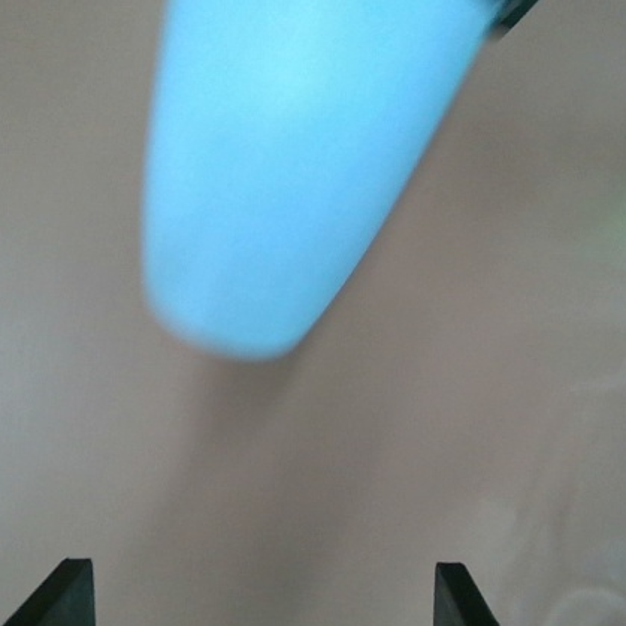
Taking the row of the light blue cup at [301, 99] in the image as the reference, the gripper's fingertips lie below it.
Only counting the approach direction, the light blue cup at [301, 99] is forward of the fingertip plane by 5.2 centimeters.
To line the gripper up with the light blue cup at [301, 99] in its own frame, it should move 0.9 centimeters right and 14.8 centimeters up.
